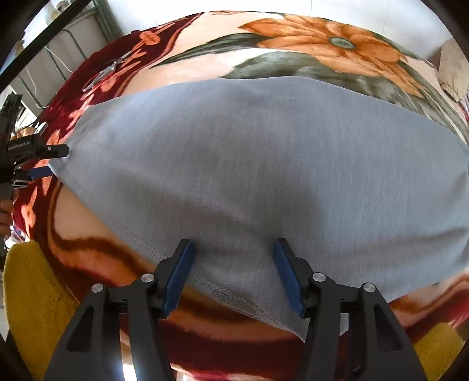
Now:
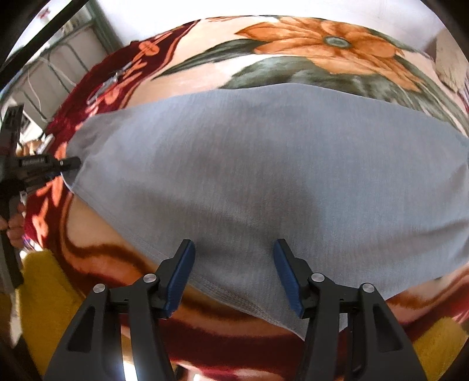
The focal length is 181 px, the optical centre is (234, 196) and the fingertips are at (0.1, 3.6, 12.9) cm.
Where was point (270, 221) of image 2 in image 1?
[270, 220]
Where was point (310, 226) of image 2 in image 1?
[312, 226]
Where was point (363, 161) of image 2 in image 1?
[364, 160]
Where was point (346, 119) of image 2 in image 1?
[348, 116]
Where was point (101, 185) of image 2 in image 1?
[91, 175]
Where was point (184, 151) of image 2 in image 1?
[180, 141]
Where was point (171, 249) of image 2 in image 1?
[166, 247]
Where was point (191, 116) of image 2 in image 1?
[189, 105]
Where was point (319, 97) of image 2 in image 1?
[324, 92]
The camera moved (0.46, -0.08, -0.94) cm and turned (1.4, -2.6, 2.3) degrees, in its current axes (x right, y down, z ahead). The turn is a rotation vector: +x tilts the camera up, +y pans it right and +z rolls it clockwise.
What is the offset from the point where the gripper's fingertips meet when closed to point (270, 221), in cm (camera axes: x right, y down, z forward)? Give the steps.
In image 1: (270, 220)
Lens distortion: small
With the camera's turn undone = (270, 220) rotated by (-1.4, 2.6, -2.3) degrees = (280, 223)
Shift in x = 280 - 270 = 10 px
Pixels from centre = 280 - 234 = 46 px
Depth = (focal length * move right - pixels from centre * move ahead) / shift = (181 * 0.46 - 46 * (-0.94)) / 10 = (83.26 - (-43.24)) / 10 = 126.5 / 10 = 12.7 cm
Right of the camera = (x - centre x) * depth / focal length = (270 - 234) * 12.7 / 181 = 2.5 cm
Down from the camera = (y - centre y) * depth / focal length = (221 - 196) * 12.7 / 181 = 1.8 cm
From the fingertips = (right, down, depth) - fingertips = (2.5, 1.8, 12.7) - (0.1, 3.6, 12.9) = (2.4, -1.8, -0.2) cm
Between the fingers? no
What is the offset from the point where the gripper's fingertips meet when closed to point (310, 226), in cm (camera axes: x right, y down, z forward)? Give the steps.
In image 1: (312, 226)
Lens distortion: small
With the camera's turn undone = (312, 226) rotated by (-1.4, 2.6, -2.3) degrees = (324, 228)
Shift in x = 324 - 310 = 14 px
Pixels from centre = 324 - 234 = 90 px
Depth = (focal length * move right - pixels from centre * move ahead) / shift = (181 * 0.46 - 90 * (-0.94)) / 14 = (83.26 - (-84.6)) / 14 = 167.86 / 14 = 12.0 cm
Right of the camera: about 5.4 cm
Down from the camera: about 2.2 cm
From the fingertips = (right, down, depth) - fingertips = (5.4, 2.2, 12.0) - (0.1, 3.6, 12.9) = (5.3, -1.4, -0.9) cm
Between the fingers? no
